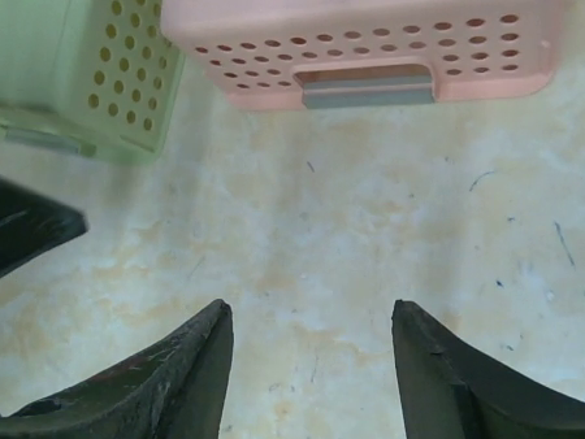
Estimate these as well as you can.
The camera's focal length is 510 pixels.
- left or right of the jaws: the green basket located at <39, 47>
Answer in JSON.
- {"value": "left"}
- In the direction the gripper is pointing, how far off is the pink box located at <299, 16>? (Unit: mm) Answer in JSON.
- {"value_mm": 156}
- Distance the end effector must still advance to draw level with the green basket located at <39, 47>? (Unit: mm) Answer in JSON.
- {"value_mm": 199}
